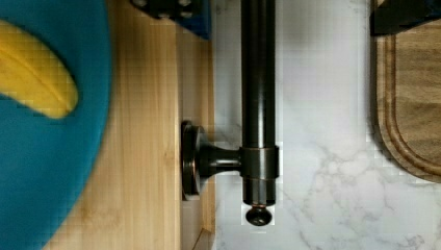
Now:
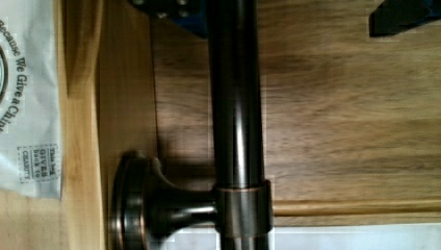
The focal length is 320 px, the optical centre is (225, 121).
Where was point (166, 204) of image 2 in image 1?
moved
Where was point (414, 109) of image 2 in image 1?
out of view
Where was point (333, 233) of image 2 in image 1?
out of view
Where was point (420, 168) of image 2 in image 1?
out of view
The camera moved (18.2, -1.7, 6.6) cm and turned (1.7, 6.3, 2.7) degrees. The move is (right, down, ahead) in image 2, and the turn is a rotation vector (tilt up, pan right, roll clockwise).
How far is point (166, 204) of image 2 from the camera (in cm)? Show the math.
Match in image 1: it moved, so can't triangulate
Estimated depth ≈ 12.9 cm
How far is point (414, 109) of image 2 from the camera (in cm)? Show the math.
Match in image 1: out of view, so can't triangulate
Estimated depth ≈ 20.3 cm
